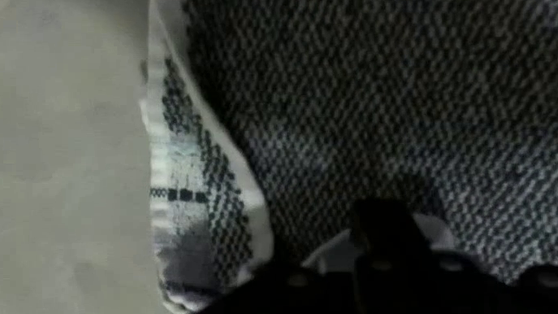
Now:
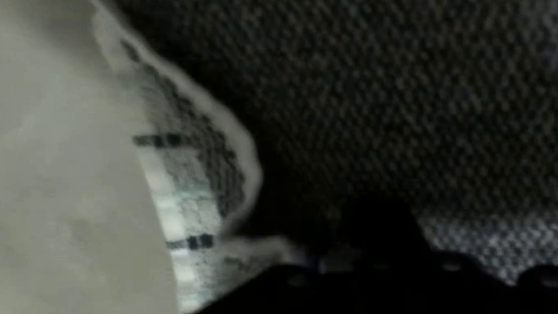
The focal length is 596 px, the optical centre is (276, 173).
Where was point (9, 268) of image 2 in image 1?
[9, 295]
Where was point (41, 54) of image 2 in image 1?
[80, 127]
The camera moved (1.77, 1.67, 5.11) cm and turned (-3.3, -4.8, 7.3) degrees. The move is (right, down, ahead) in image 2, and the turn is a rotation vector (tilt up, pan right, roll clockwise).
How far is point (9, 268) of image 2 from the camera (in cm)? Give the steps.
Same point in image 1: (9, 295)
Lens distortion: small
With the camera's turn undone = (9, 295) rotated by (3.3, 4.8, -7.3) degrees = (84, 285)
Shift in x = 84 − 9 = 75 px
Pixels from centre = 84 − 276 = -192 px
Depth = (focal length × move right − pixels from centre × move ahead) ÷ shift = (596 × 1.77 − (-192) × 5.11) ÷ 75 = (1054.92 − (-981.12)) ÷ 75 = 2036.04 ÷ 75 = 27.1 cm
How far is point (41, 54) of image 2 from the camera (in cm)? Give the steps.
Same point in image 1: (80, 127)
Lens distortion: small
With the camera's turn undone = (80, 127) rotated by (3.3, 4.8, -7.3) degrees = (127, 116)
Shift in x = 127 − 41 = 86 px
Pixels from centre = 127 − 276 = -149 px
Depth = (focal length × move right − pixels from centre × move ahead) ÷ shift = (596 × 1.77 − (-149) × 5.11) ÷ 86 = (1054.92 − (-761.39)) ÷ 86 = 1816.31 ÷ 86 = 21.1 cm
